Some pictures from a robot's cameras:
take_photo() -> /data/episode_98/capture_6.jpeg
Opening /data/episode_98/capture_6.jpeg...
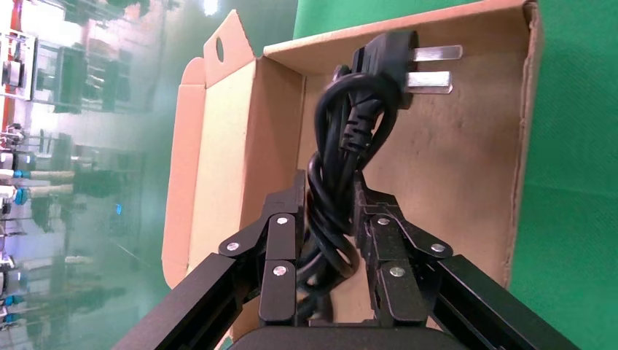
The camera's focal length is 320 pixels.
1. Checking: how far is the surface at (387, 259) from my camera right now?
approx. 101 mm
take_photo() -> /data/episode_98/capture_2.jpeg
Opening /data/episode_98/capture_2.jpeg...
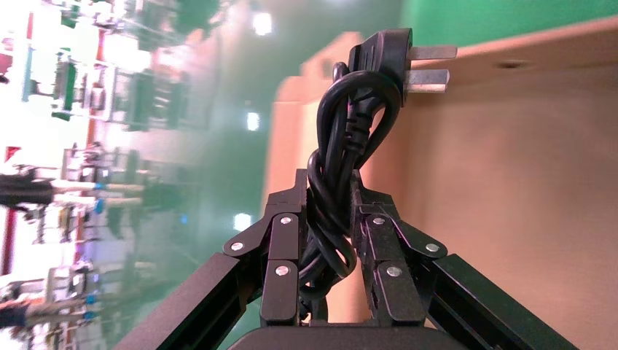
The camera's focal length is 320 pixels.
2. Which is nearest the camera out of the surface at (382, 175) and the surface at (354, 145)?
the surface at (354, 145)
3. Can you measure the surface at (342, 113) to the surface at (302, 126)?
approx. 262 mm
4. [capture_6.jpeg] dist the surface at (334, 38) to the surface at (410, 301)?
approx. 167 mm
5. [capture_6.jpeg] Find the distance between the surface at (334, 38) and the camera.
approx. 199 mm
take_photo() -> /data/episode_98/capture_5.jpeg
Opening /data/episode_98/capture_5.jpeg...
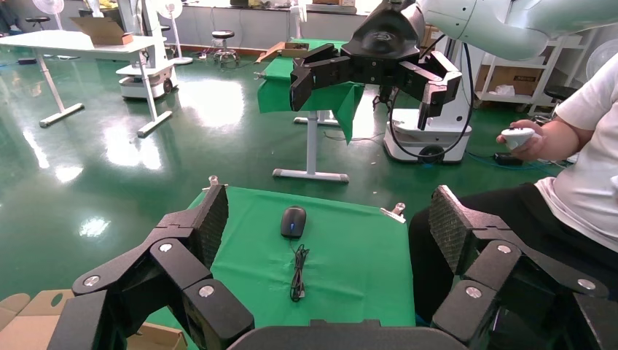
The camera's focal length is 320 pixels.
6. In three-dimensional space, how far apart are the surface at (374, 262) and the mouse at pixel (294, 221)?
approx. 222 mm
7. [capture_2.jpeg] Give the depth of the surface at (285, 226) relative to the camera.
approx. 116 mm
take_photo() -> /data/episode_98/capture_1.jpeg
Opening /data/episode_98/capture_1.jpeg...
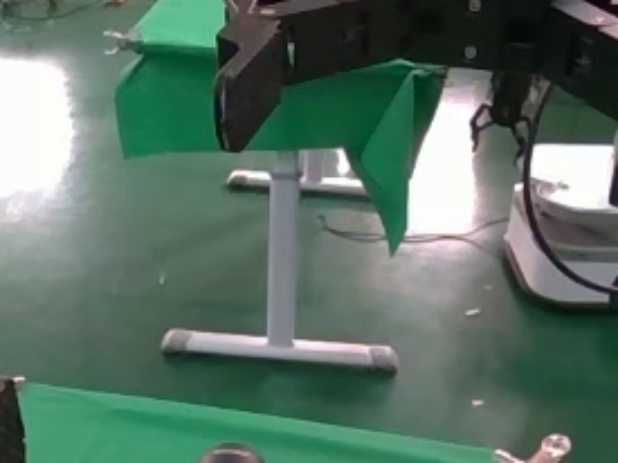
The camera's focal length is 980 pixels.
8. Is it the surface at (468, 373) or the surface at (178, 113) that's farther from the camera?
the surface at (468, 373)
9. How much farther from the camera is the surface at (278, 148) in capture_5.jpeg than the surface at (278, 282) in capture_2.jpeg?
2875 mm
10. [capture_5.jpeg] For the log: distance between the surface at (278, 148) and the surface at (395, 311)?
approx. 2434 mm
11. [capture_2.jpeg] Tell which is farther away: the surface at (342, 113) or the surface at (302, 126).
the surface at (302, 126)
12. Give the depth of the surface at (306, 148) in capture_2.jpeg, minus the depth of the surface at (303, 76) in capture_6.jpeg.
116 mm
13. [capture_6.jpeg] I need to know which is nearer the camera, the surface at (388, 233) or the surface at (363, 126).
the surface at (388, 233)
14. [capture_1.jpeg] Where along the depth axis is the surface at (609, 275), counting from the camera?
approx. 2629 mm
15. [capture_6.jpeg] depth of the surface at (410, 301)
approx. 85 mm
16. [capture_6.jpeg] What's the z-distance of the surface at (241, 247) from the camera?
approx. 110 mm
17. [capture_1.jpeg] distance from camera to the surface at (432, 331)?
approx. 2604 mm
